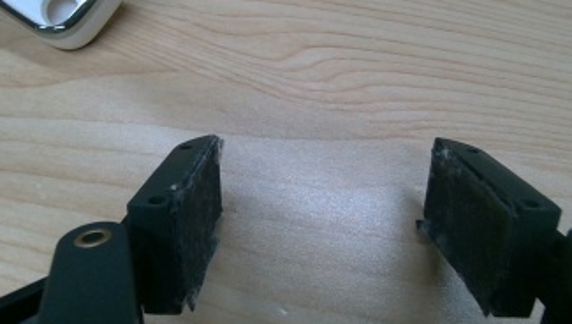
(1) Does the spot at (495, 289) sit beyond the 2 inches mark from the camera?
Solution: yep
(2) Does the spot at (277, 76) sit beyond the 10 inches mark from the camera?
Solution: nope
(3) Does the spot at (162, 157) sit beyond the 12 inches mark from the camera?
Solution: nope
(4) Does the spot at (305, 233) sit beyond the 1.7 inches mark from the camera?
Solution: yep
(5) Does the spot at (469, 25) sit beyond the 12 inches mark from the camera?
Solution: nope
